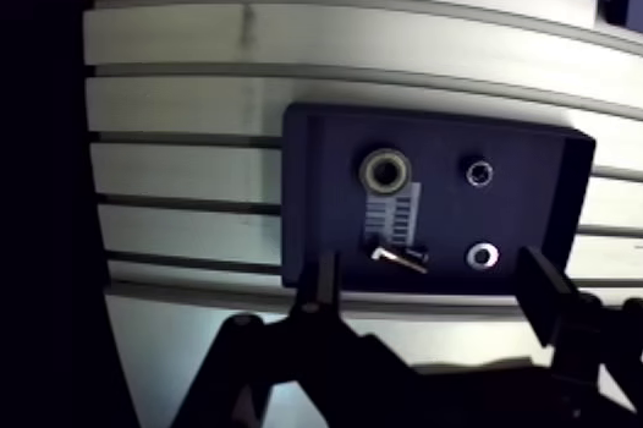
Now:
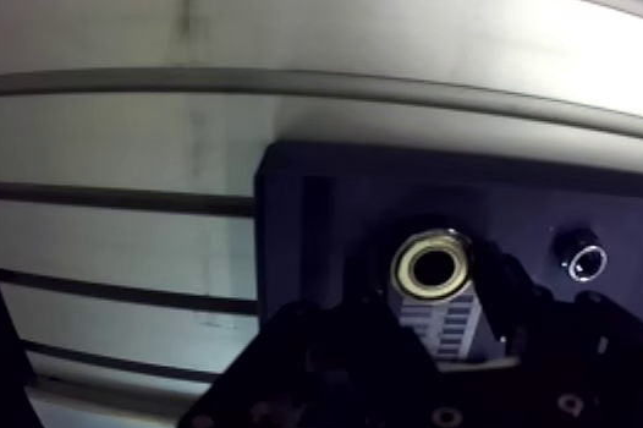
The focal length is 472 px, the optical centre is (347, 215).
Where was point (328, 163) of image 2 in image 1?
[321, 111]
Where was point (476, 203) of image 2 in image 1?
[408, 138]
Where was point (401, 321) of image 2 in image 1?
[367, 213]
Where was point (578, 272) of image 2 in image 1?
[475, 180]
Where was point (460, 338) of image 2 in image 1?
[406, 229]
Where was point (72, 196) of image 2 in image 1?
[163, 140]
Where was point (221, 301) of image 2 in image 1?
[256, 206]
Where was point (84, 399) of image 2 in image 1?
[148, 294]
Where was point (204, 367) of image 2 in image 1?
[240, 259]
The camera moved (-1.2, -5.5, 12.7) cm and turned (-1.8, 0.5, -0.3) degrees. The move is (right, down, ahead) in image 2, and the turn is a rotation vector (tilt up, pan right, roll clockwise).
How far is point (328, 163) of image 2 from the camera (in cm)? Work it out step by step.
In image 1: (321, 111)
Lens distortion: small
Corrected for the turn = (321, 111) rotated by (1.8, -0.5, 0.3) degrees = (317, 95)
Disparity in y = 95 − 163 = -68 px
Pixels from centre = 95 − 215 = -120 px
Depth = (focal length × move down − pixels from centre × move ahead) / disparity = (472 × (-5.5) − (-120) × 12.7) / (-68) = (-2596 − (-1524)) / (-68) = -1072 / (-68) = 15.8 cm
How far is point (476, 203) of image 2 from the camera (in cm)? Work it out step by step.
In image 1: (408, 138)
Lens distortion: small
Corrected for the turn = (408, 138) rotated by (1.8, -0.5, 0.3) degrees = (405, 123)
Disparity in y = 123 − 203 = -80 px
Pixels from centre = 123 − 215 = -92 px
Depth = (focal length × move down − pixels from centre × move ahead) / disparity = (472 × (-5.5) − (-92) × 12.7) / (-80) = (-2596 − (-1168.4)) / (-80) = -1427.6 / (-80) = 17.8 cm
